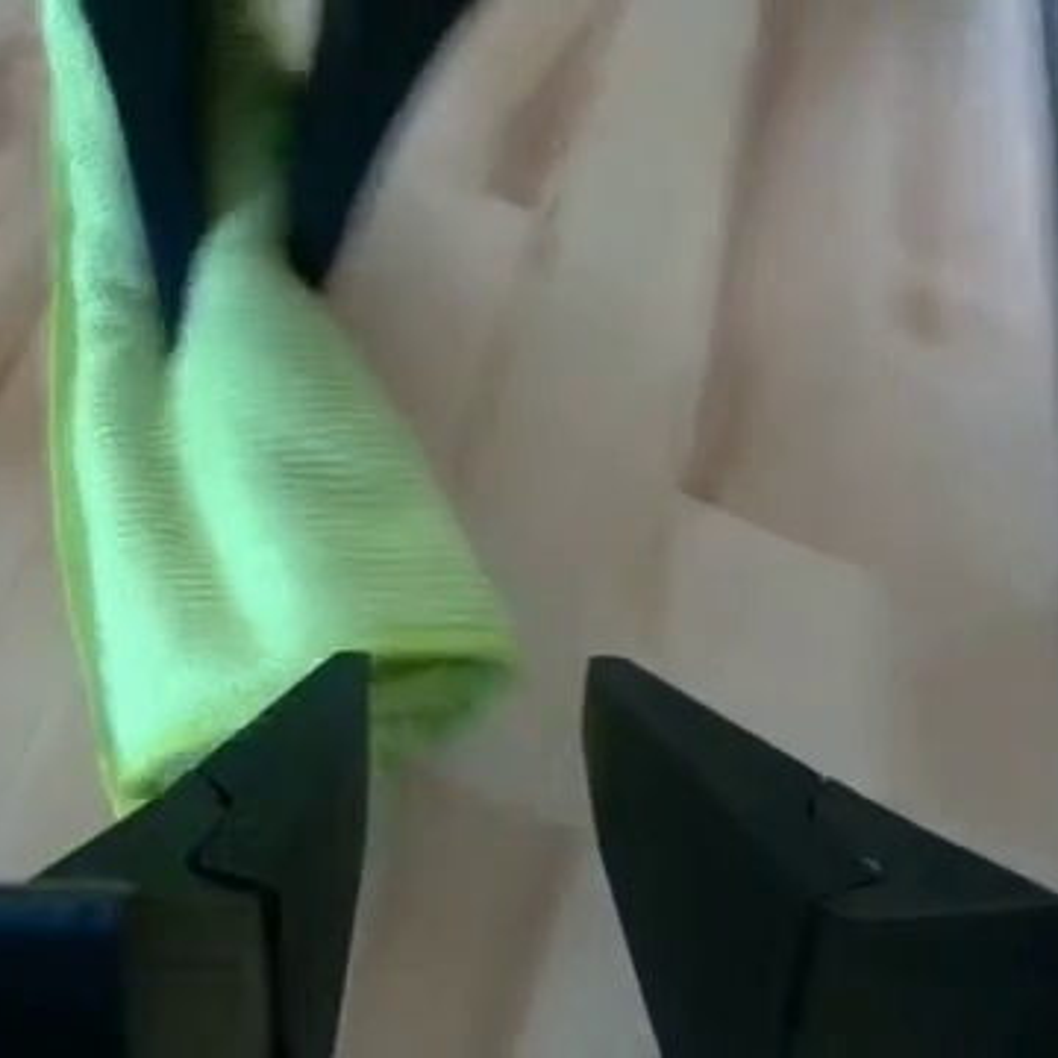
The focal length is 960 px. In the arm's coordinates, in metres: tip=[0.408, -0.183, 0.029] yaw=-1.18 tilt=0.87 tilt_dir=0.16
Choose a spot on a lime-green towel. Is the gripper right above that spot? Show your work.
Lime-green towel: at (265, 553)
Spot straight below the gripper: (403, 789)
Gap right in the image ≈ -0.026 m
Gap up in the image ≈ 0.026 m
Image right, in the arm's axes = (cos(yaw), sin(yaw)) = (cos(-1.18), sin(-1.18)) = (0.381, -0.925)
Image up, in the arm's axes = (-sin(yaw), cos(yaw)) = (0.925, 0.381)
Move = gap right × image right + gap up × image up = -0.026 × (0.381, -0.925) + 0.026 × (0.925, 0.381) = (0.014, 0.034) m
Goal = tip + move = (0.408, -0.183) + (0.014, 0.034) = (0.422, -0.149) m
Distance to move = √(0.014² + 0.034²) = 0.037 m
Lined up (within 0.02 m)? 0.037 ≥ 0.02, so no
